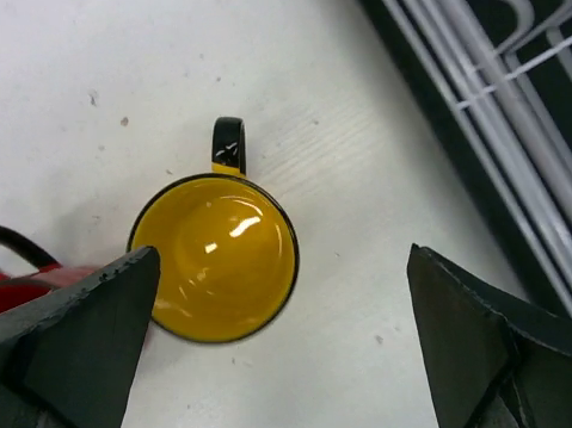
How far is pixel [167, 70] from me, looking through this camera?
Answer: The camera sees pixel [167, 70] at a depth of 32.3 cm.
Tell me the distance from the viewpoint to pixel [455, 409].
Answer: From the lens, pixel [455, 409] is about 10.7 cm away.
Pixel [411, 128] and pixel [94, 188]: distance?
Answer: Between pixel [411, 128] and pixel [94, 188], the distance is 22.3 cm.
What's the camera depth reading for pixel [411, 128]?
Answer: The camera sees pixel [411, 128] at a depth of 31.8 cm.
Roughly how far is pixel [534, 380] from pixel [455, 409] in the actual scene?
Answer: The real-world distance between pixel [534, 380] and pixel [455, 409] is approximately 4.1 cm.
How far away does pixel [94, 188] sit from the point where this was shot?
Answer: Looking through the camera, pixel [94, 188] is about 32.6 cm away.
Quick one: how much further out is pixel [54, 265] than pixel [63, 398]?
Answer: Pixel [54, 265] is more remote from the camera than pixel [63, 398] by 20.4 cm.
